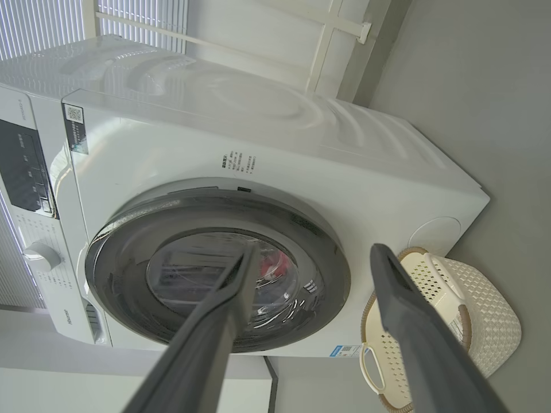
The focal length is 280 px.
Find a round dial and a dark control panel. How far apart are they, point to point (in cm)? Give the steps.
Round dial: at (42, 256), depth ≈ 48.3 cm
Dark control panel: at (16, 164), depth ≈ 39.8 cm
Difference in the image plane ≈ 15.6 cm
Depth difference = 48.3 - 39.8 = 8.5 cm
Total distance = √(difference in the image plane² + depth difference²) = √(15.6² + 8.5²) = 17.8 cm
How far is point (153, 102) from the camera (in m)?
0.411
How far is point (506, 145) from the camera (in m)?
0.513
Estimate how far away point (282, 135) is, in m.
0.455
